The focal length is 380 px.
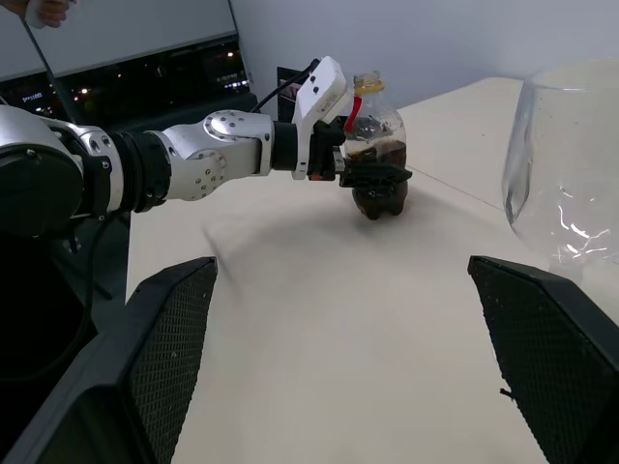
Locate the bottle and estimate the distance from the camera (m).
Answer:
(375, 145), 0.387 m

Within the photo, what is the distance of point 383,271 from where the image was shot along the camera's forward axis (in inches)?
14.13

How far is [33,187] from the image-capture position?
235 millimetres

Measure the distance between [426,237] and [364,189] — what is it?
0.081 metres

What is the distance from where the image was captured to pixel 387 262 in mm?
369

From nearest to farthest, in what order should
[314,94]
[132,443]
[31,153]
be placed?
[132,443], [31,153], [314,94]

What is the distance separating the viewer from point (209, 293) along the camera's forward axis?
0.323 feet

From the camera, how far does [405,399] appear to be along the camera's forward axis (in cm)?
24.6

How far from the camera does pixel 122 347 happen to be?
60 millimetres

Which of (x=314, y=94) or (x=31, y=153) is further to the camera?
(x=314, y=94)

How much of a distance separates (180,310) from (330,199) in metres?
0.424

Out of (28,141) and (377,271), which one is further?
(377,271)

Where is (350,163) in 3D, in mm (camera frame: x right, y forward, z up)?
(51, 396, 74)

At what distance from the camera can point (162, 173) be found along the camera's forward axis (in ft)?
1.053

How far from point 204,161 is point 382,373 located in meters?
0.230

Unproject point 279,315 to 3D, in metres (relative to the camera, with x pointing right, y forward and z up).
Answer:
(-0.020, 0.337, -0.072)

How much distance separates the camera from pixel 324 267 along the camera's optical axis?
1.255 feet

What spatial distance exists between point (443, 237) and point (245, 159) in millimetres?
213
